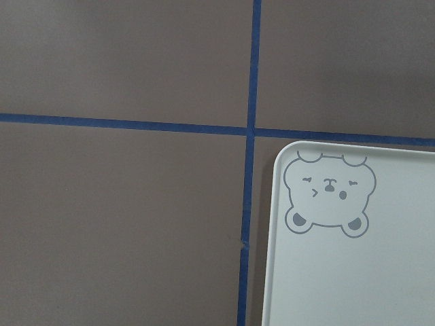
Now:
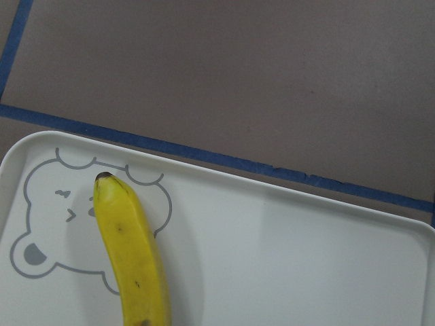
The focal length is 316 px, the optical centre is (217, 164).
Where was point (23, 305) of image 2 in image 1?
[299, 250]
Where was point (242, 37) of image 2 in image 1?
[402, 48]
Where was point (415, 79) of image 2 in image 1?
out of view
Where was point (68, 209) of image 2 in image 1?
[312, 189]
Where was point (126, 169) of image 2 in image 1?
[342, 157]
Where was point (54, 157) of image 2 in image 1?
[297, 157]
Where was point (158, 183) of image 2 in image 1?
[364, 163]
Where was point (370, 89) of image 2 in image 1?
out of view
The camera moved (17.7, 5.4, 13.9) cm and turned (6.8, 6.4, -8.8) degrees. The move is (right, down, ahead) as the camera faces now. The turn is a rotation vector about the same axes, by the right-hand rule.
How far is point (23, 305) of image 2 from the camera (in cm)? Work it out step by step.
In image 1: (299, 250)
Lens distortion: small
Corrected for the turn = (299, 250) rotated by (-6.8, -6.4, 8.8) degrees = (248, 299)
Parallax in x = 248 − 23 = 225 px
Pixels from centre = 248 − 217 = 31 px
Depth = (focal length × move right − pixels from centre × move ahead) / parallax = (316 × 17.7 − 31 × 13.9) / 225 = (5593.2 − 430.9) / 225 = 5162.3 / 225 = 22.9 cm
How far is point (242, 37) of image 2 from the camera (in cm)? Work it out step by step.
In image 1: (402, 48)
Lens distortion: small
Corrected for the turn = (402, 48) rotated by (-6.8, -6.4, 8.8) degrees = (364, 118)
Parallax in x = 364 − 242 = 122 px
Pixels from centre = 364 − 217 = 147 px
Depth = (focal length × move right − pixels from centre × move ahead) / parallax = (316 × 17.7 − 147 × 13.9) / 122 = (5593.2 − 2043.3) / 122 = 3549.9 / 122 = 29.1 cm
